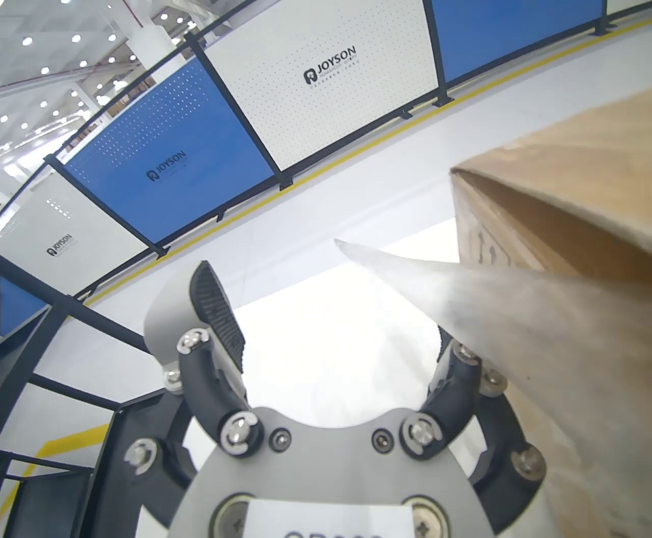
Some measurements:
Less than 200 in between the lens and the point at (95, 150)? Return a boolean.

True

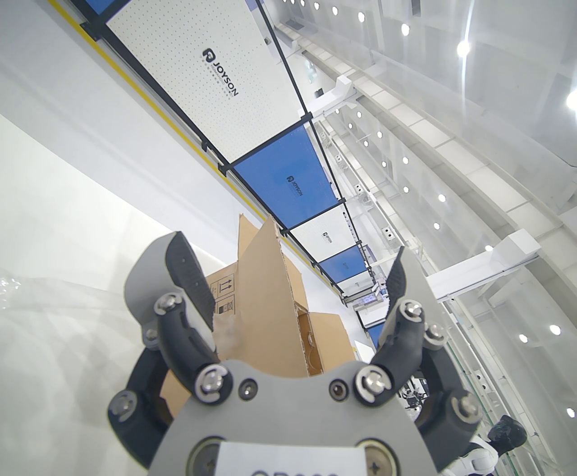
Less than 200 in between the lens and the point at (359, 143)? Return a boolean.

False

